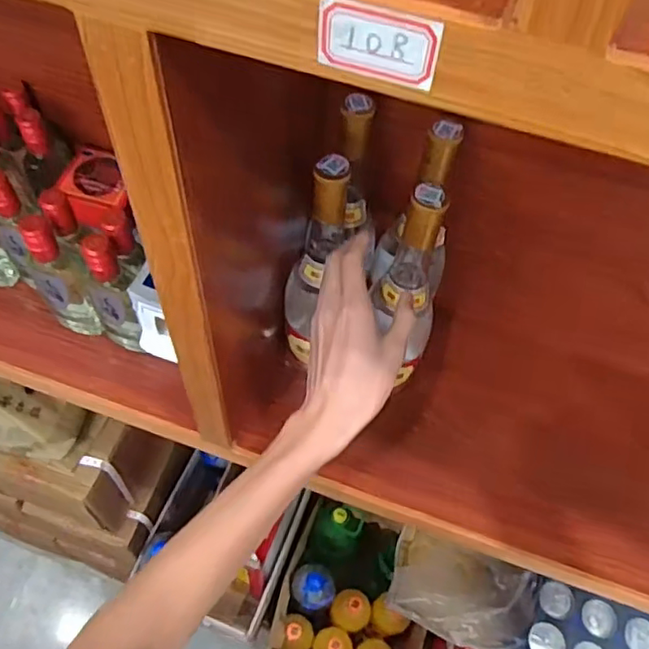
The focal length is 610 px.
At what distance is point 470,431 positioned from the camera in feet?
2.096

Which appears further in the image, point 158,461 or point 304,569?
point 304,569

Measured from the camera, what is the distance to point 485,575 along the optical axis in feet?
3.214

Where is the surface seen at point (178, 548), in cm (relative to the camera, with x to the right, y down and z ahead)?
(-10.5, 16.1, 42.5)

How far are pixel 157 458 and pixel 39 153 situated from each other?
0.626 meters

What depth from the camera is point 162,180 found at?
32.0 cm

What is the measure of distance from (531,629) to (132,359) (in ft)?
2.310

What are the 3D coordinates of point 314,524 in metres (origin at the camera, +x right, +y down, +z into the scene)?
(-0.024, 0.450, 1.341)

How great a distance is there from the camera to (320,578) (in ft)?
4.061

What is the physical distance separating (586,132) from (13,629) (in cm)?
168.0

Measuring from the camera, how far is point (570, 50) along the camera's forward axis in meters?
0.203

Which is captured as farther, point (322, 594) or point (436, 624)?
point (322, 594)

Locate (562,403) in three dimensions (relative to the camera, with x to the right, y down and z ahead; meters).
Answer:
(0.254, 0.087, 0.654)

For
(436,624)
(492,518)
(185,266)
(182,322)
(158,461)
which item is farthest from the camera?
(158,461)

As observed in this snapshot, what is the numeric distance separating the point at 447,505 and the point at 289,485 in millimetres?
234

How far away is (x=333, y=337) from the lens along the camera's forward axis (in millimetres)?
462

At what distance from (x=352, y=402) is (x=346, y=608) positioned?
97.1 centimetres

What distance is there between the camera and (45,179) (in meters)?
0.727

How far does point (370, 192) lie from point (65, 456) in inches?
25.58

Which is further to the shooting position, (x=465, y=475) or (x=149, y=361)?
(x=149, y=361)

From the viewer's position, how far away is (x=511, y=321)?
643 millimetres

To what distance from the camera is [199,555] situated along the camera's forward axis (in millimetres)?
421

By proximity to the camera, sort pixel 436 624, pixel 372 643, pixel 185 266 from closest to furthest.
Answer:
pixel 185 266, pixel 436 624, pixel 372 643
